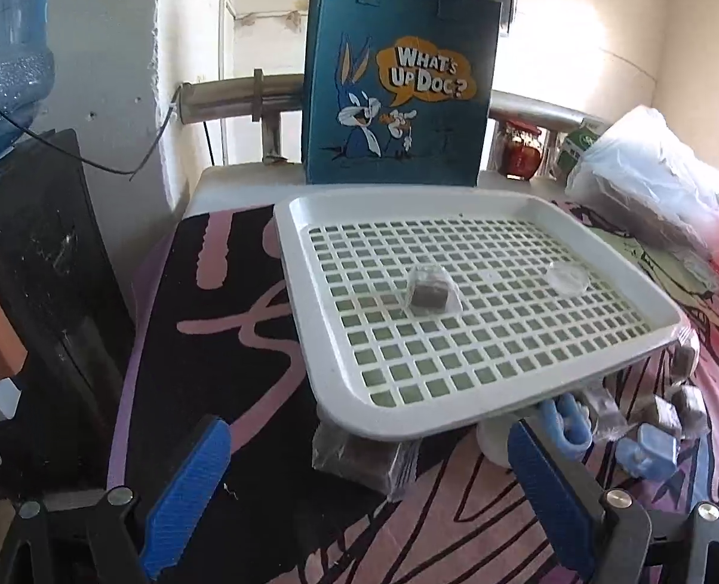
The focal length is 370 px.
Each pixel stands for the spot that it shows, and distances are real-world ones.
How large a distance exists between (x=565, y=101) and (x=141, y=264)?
2.146 metres

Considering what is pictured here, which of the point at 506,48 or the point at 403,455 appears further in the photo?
the point at 506,48

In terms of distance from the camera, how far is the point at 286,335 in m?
0.231

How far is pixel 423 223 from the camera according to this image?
0.355 meters

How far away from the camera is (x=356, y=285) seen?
26.2 centimetres

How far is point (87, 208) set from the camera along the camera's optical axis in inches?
12.39

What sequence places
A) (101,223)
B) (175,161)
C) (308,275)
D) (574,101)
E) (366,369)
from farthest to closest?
(574,101)
(175,161)
(101,223)
(308,275)
(366,369)

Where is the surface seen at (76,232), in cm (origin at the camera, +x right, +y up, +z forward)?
(-28.1, 6.5, 28.1)

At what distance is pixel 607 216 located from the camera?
47.0cm

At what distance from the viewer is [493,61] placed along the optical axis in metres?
0.415

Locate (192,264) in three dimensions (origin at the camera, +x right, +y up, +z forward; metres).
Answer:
(-0.142, 0.025, 0.290)

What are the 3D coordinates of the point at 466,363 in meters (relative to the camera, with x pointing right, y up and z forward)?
(0.063, -0.042, 0.207)

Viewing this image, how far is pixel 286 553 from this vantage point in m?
0.123

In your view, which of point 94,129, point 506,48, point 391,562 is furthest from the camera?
point 506,48

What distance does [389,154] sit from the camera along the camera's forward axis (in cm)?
47.9

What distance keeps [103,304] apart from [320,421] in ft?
0.993

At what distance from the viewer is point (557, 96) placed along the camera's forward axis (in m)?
1.601

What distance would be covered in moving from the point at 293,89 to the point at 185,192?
21.1 centimetres

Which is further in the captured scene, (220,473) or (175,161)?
(175,161)

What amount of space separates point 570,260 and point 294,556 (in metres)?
0.351

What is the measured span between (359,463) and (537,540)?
9.6cm

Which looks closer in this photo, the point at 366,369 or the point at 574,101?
the point at 366,369

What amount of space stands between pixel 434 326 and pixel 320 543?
0.148 meters
